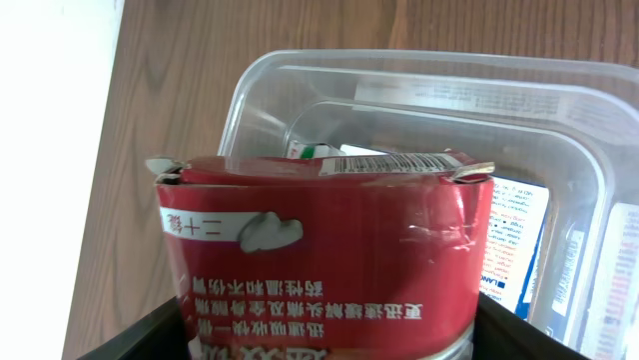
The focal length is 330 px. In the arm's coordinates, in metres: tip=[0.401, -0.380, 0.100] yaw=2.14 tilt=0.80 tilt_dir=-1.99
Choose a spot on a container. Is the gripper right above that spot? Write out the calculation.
Container: pixel (537, 115)
Spot straight below the gripper: (319, 295)
Error right in the image ~ 0.068 m
Error up in the image ~ 0.079 m
Image right, in the arm's axes = (cos(yaw), sin(yaw)) = (cos(2.14), sin(2.14)) = (-0.539, 0.842)
Image up, in the arm's axes = (-sin(yaw), cos(yaw)) = (-0.842, -0.539)
Move = error right * image right + error up * image up = 0.068 * (-0.539, 0.842) + 0.079 * (-0.842, -0.539) = (-0.103, 0.015) m
Goal = tip + move = (0.401, -0.380) + (-0.103, 0.015) = (0.298, -0.365) m
Distance to move = sqrt((-0.103)**2 + 0.015**2) = 0.104 m
Lined up (within 0.02 m)? 0.104 >= 0.02, so no
